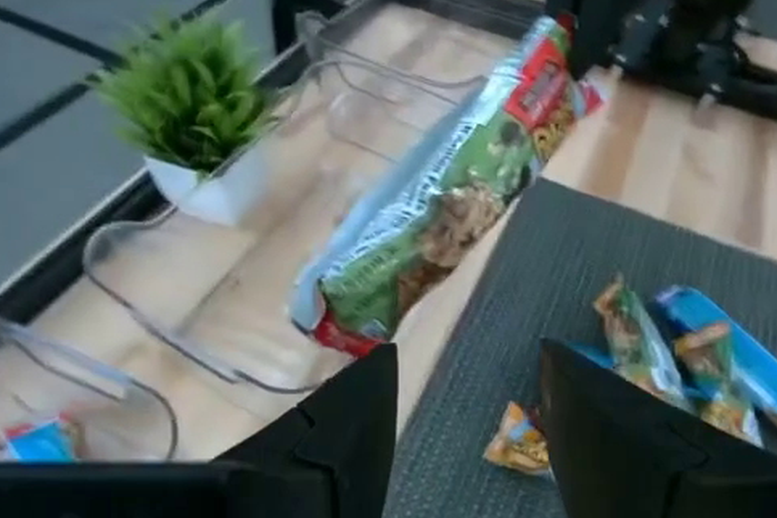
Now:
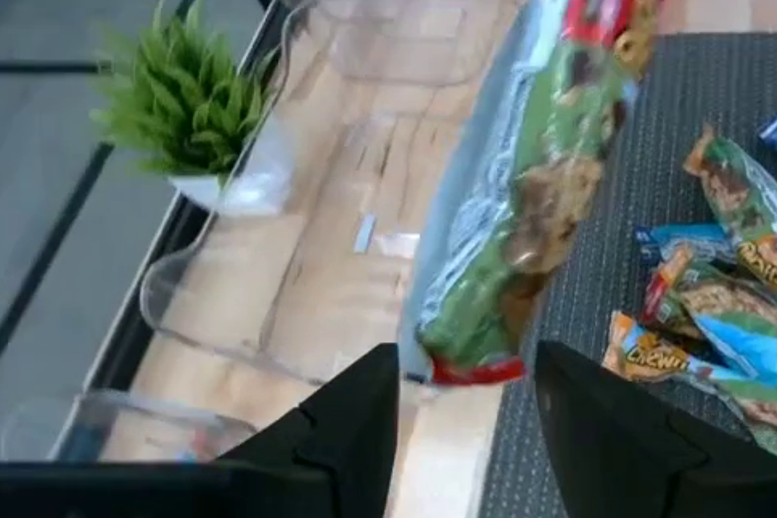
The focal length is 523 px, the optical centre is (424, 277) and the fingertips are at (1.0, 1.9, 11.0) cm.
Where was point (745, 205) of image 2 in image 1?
[635, 346]
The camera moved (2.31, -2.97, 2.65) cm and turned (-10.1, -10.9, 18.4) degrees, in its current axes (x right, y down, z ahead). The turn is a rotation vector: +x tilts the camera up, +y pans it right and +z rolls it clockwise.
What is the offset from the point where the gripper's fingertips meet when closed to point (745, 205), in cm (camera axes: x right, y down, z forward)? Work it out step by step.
Same point in image 1: (635, 346)
Lens distortion: small
Corrected for the turn = (635, 346) rotated by (10.1, 10.9, -18.4) degrees = (759, 162)
Shift in y = 162 − 205 = -43 px
Pixels from centre = 162 − 277 = -115 px
Depth = (focal length × move down − pixels from centre × move ahead) / shift = (523 × (-2.97) − (-115) × 2.65) / (-43) = (-1553.31 − (-304.75)) / (-43) = -1248.56 / (-43) = 29.0 cm
Right of the camera ≈ 18.0 cm
Down from the camera ≈ -4.0 cm
Offset = (right, down, depth) − fingertips = (18.0, -4.0, 29.0) − (1.0, 1.9, 11.0) = (17.0, -5.9, 18.0) cm
Between the fingers? no
